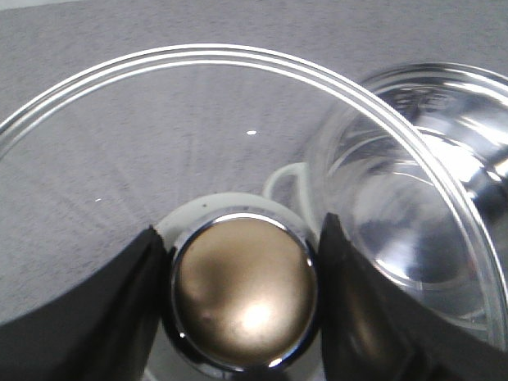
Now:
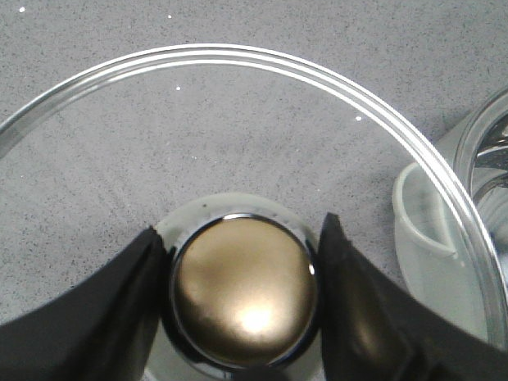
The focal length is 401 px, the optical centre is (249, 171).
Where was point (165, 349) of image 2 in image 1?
moved
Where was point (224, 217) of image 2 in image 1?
moved
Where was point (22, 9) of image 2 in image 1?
out of view
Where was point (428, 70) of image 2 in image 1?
hidden
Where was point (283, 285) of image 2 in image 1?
moved
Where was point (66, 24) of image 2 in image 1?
out of view
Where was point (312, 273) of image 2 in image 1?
moved
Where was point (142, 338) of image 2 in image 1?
on the gripper
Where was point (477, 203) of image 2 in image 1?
[360, 195]
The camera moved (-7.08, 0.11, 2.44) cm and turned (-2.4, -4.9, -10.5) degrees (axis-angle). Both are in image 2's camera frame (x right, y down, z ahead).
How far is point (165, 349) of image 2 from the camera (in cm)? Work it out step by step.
Match in image 1: it moved, so can't triangulate
Estimated depth ≈ 11.1 cm
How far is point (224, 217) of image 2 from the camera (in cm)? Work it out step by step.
Match in image 1: it moved, so can't triangulate
Estimated depth ≈ 11.3 cm
